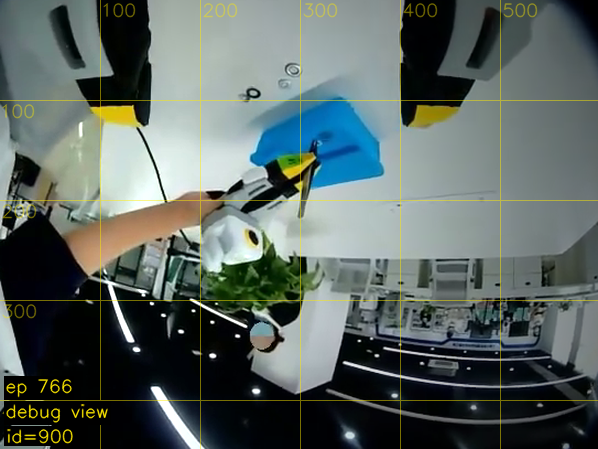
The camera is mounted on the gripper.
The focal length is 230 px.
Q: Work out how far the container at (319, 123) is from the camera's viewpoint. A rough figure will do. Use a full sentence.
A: The container at (319, 123) has a depth from the camera of 26 centimetres.
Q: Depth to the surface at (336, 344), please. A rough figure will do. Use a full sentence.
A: In this image, the depth of the surface at (336, 344) is roughly 362 centimetres.
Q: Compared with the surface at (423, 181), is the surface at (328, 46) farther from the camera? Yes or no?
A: No.
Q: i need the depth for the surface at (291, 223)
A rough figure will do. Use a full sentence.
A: The surface at (291, 223) has a depth from the camera of 80 centimetres.
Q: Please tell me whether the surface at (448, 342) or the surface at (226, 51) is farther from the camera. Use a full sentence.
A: Of the surface at (448, 342) and the surface at (226, 51), the more remote from the camera is the surface at (448, 342).
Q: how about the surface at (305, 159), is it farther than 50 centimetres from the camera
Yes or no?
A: No.
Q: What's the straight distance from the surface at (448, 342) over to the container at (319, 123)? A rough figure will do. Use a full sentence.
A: As the crow flies, the surface at (448, 342) to the container at (319, 123) is 664 centimetres.
